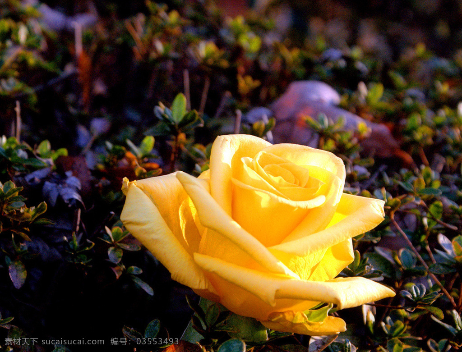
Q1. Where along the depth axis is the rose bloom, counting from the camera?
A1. Approximately 17.0 cm.

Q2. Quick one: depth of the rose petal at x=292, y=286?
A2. Approximately 15.3 cm.

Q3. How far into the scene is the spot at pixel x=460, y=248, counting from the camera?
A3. Approximately 21.7 cm.

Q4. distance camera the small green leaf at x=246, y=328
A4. Approximately 17.8 cm.

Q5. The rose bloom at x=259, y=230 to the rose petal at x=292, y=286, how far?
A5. Approximately 2.4 cm.

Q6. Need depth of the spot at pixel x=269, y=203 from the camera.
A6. Approximately 16.6 cm.

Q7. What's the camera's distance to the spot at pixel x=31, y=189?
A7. Approximately 22.6 cm.

